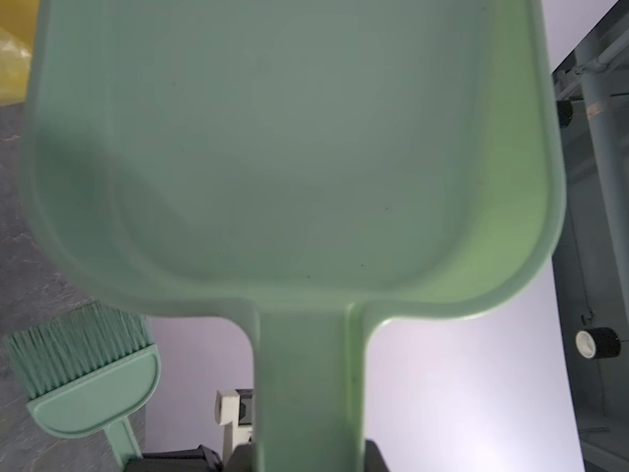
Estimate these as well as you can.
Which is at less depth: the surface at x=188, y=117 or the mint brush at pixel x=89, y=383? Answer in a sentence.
The surface at x=188, y=117 is closer to the camera.
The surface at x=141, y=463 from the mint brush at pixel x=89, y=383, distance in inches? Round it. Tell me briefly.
About 4 inches.
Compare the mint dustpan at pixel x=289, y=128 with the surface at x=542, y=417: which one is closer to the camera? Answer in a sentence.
It's the mint dustpan at pixel x=289, y=128.
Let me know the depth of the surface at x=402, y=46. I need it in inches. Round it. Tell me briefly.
5 inches.
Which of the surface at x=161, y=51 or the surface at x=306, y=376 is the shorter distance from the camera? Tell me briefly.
The surface at x=306, y=376, it seems.
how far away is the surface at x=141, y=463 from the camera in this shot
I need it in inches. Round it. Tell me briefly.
14 inches.
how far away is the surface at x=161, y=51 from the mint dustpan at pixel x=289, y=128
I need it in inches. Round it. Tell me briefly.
Estimated: 2 inches.
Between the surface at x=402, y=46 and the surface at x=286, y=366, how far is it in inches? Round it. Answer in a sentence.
It comes to 4 inches.
